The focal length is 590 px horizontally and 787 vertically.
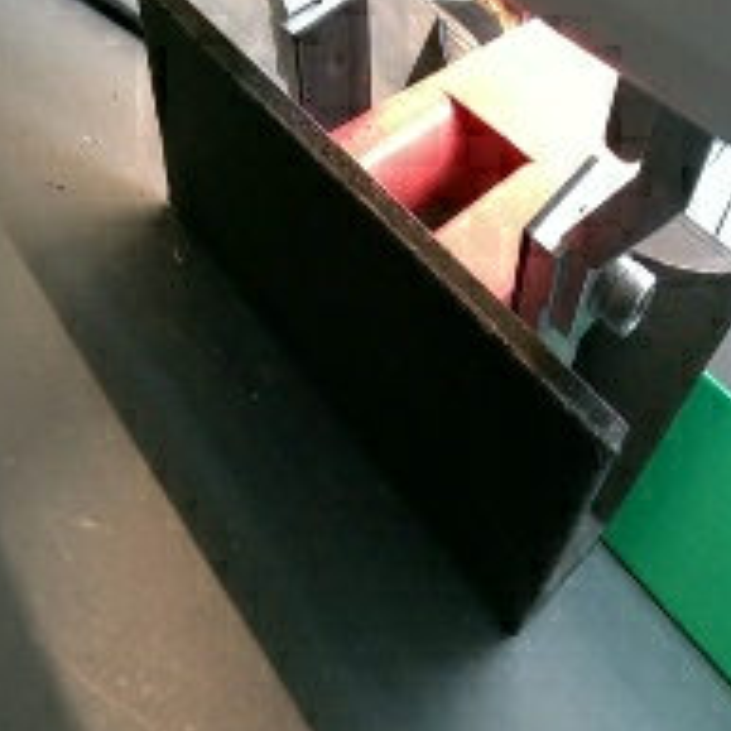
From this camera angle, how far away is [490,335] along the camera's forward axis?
8.4 cm

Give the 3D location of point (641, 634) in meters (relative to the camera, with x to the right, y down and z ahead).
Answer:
(0.071, 0.051, 0.145)

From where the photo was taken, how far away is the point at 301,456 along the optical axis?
0.350ft

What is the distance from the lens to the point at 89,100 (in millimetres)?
183

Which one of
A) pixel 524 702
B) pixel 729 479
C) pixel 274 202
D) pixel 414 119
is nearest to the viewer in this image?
pixel 524 702

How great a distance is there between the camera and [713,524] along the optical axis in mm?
164

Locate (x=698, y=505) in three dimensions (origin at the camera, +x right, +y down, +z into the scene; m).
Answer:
(0.098, 0.031, 0.166)

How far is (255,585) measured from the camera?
76 mm

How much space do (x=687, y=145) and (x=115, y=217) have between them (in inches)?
4.43

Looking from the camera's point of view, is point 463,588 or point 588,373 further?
point 588,373

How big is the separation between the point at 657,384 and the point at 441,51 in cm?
10.9

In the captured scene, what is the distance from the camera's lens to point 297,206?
0.111m

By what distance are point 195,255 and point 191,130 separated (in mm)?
23

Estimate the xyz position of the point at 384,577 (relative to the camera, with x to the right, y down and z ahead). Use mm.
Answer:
(3, 26, 95)

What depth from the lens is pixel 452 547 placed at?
0.112 meters

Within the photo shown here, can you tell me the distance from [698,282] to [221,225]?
12.4 cm

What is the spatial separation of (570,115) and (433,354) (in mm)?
72

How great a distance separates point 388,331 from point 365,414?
0.020 metres

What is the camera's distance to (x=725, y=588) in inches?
6.36

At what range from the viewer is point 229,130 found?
120mm

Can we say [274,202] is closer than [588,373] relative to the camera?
Yes

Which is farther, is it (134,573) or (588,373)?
(588,373)

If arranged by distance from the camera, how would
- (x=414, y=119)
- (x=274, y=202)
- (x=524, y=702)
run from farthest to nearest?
1. (x=414, y=119)
2. (x=274, y=202)
3. (x=524, y=702)
